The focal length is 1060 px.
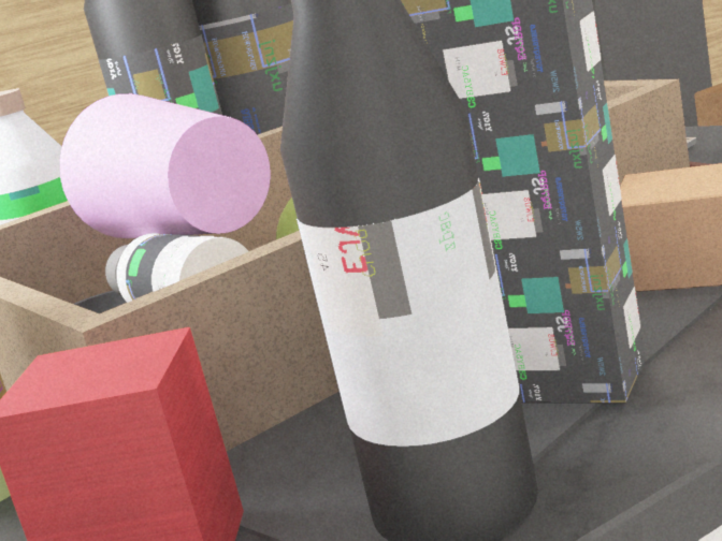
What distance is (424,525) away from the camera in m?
0.350

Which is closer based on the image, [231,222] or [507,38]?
[507,38]

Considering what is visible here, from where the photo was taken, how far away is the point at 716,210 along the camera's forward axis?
1.623ft

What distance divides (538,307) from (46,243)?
0.354m

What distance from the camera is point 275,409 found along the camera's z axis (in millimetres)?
470

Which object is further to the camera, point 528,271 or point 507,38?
point 528,271

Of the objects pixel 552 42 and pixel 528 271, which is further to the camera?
pixel 528 271

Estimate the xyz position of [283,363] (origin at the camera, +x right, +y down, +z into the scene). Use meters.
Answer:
(-0.034, 0.041, 0.469)

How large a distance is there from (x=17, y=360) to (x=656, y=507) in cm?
30.1

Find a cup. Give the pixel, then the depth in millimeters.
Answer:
(161, 169), 530 millimeters

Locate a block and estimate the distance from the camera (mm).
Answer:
(116, 446), 340 mm

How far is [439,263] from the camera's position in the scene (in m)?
0.322

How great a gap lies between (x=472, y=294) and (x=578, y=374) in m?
0.110

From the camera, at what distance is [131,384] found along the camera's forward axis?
1.117ft

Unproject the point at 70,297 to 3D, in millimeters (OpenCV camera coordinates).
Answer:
(-182, 17, 665)

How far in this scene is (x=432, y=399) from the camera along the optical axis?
0.333 m

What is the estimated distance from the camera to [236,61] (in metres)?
0.791

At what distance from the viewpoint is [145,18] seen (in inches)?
28.62

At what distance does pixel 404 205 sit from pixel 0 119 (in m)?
0.455
